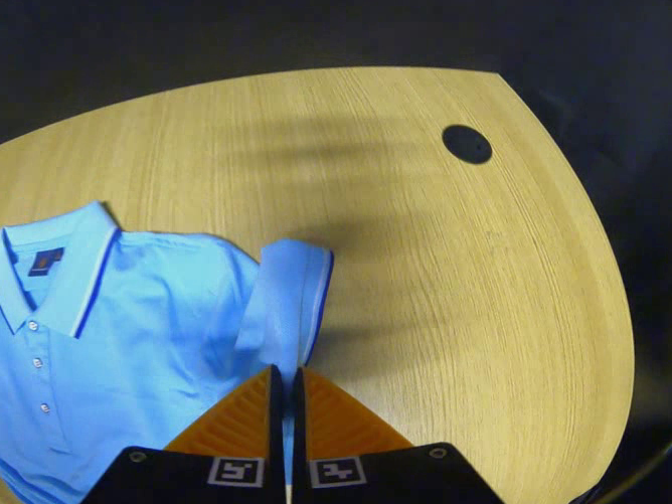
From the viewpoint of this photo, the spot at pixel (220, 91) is 28 cm away.
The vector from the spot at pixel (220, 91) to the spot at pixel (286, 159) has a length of 13 cm.
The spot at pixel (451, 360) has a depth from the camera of 20 cm.
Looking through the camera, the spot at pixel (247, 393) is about 11 cm away.
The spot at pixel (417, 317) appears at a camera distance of 21 cm.
